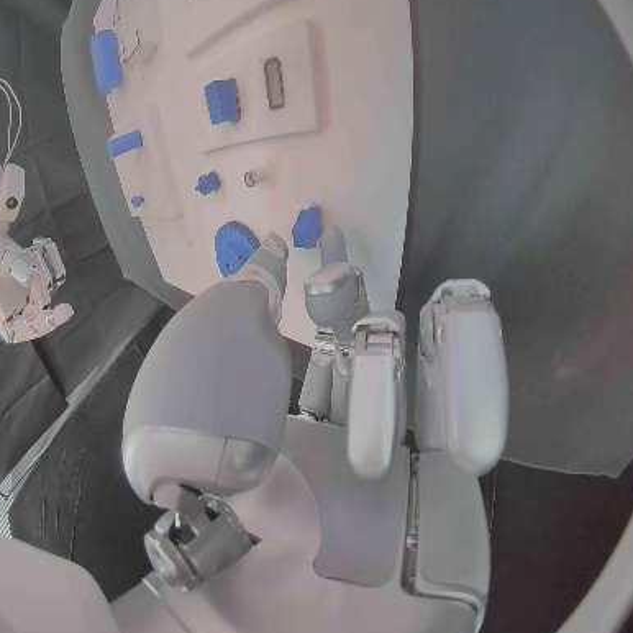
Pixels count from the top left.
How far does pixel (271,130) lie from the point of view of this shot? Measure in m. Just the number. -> 0.116
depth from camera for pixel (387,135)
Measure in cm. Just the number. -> 10.0
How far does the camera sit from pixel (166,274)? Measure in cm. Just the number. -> 32.4
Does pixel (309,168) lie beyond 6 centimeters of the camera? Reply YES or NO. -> YES
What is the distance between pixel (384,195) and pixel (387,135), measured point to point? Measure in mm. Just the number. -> 28
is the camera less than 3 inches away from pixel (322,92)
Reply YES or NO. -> NO
